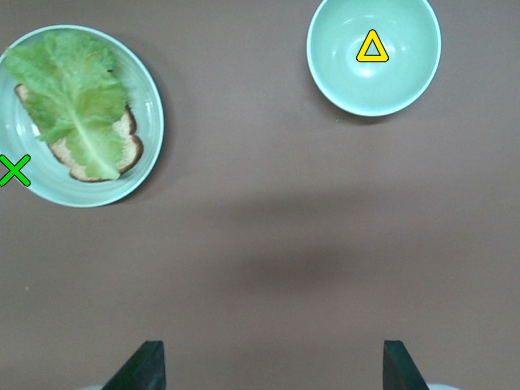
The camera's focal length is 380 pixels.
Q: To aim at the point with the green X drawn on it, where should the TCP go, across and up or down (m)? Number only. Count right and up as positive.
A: [-0.316, 0.082]
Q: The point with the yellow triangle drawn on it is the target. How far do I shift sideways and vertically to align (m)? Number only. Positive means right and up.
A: [0.092, 0.219]
